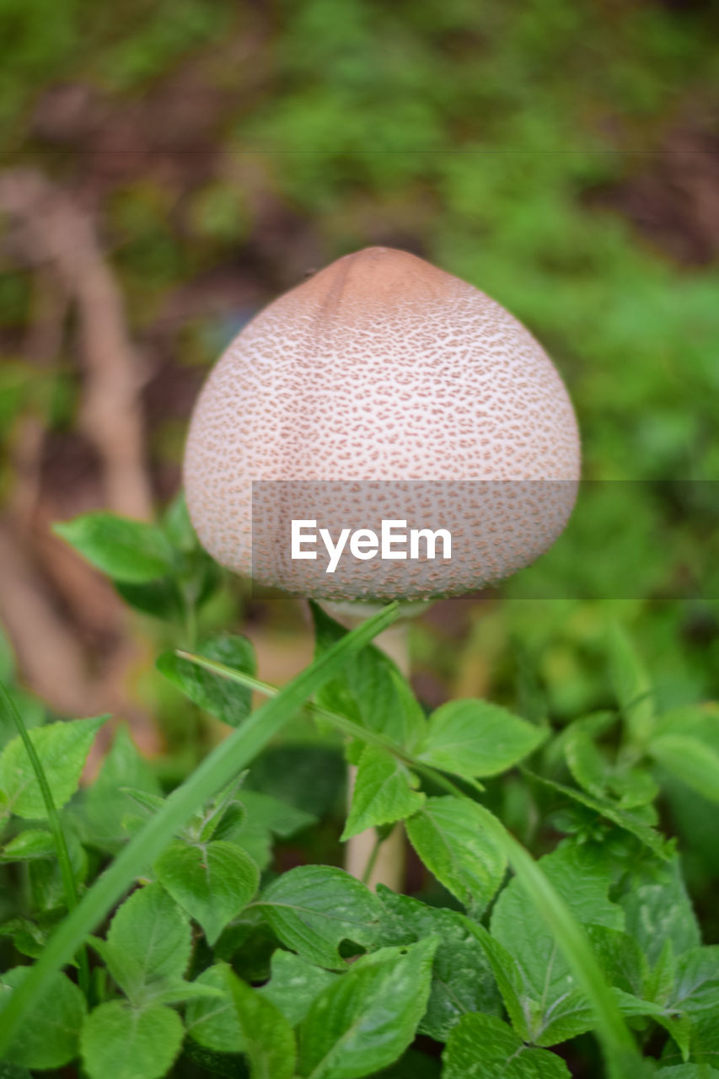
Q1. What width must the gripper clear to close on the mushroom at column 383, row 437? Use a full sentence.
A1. For the mushroom at column 383, row 437, the width is 7.5 cm.

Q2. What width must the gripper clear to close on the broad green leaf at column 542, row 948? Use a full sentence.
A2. For the broad green leaf at column 542, row 948, the width is 2.4 cm.

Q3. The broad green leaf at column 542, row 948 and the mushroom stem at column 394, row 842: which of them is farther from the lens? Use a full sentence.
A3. Of the two, the broad green leaf at column 542, row 948 and the mushroom stem at column 394, row 842, the farther is the mushroom stem.

